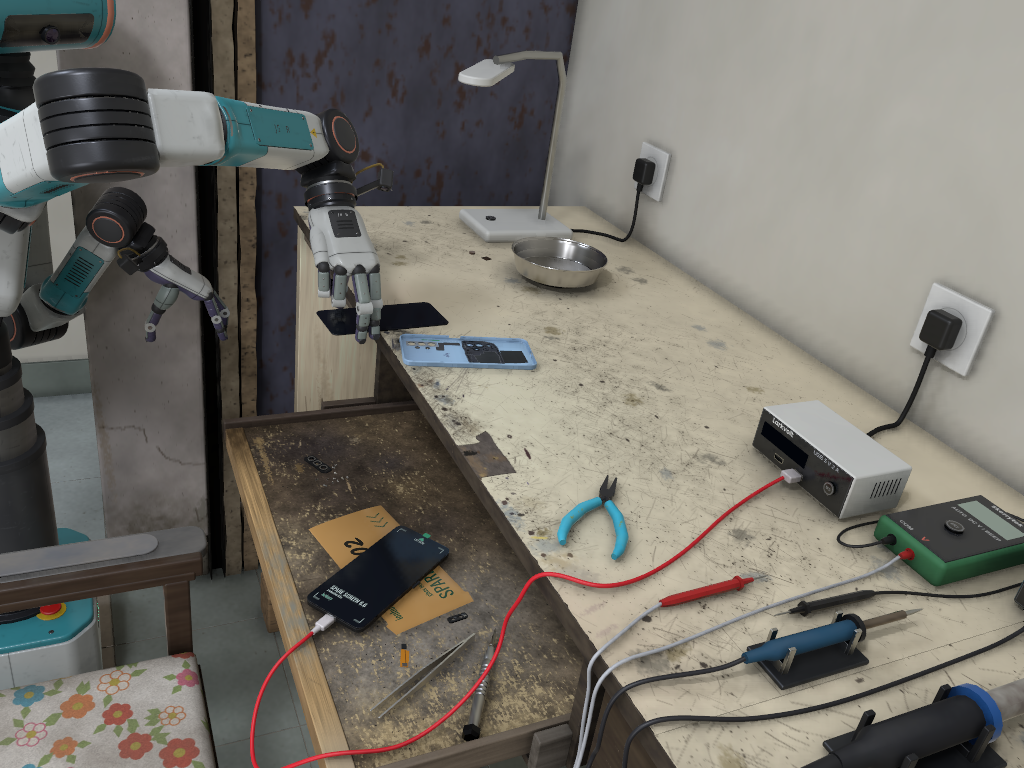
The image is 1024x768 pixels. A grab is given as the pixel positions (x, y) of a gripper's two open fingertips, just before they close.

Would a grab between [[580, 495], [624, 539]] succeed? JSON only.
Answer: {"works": false, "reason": "finger_hits_object"}

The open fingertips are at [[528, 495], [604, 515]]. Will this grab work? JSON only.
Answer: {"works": false, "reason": "slips"}

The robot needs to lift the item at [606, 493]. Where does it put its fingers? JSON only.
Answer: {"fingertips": [[564, 505], [634, 524]]}

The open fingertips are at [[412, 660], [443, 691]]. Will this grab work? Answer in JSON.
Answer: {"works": true}

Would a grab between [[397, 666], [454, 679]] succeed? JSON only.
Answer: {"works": true}

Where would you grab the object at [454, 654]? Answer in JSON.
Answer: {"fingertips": [[414, 665], [440, 684]]}

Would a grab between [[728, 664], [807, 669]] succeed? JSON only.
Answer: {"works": false, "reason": "finger_hits_object"}

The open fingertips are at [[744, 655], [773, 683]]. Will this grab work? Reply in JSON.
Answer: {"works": true}

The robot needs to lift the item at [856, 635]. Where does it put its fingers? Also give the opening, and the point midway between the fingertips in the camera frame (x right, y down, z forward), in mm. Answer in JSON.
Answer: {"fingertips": [[748, 638], [826, 685]], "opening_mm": 65, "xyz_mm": [211, 213, 668]}

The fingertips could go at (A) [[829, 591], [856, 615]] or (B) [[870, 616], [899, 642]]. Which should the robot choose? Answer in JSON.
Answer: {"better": "A", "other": "misses"}

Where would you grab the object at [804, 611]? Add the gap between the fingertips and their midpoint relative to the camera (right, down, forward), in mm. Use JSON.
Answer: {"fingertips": [[827, 591], [851, 616]], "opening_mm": 31, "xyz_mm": [280, 189, 745]}

